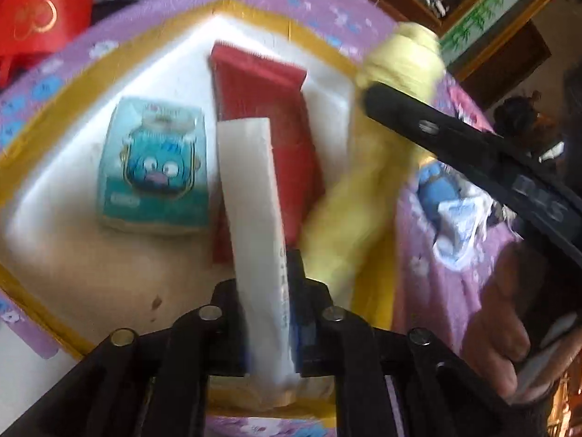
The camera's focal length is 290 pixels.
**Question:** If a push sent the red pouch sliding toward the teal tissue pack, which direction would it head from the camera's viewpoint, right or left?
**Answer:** left

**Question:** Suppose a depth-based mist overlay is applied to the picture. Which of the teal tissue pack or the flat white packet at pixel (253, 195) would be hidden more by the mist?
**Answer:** the teal tissue pack

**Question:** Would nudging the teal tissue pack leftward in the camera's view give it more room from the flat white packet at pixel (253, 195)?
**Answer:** yes

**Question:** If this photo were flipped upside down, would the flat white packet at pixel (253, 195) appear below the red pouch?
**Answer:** no

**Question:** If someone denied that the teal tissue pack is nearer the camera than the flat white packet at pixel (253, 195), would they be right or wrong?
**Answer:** right

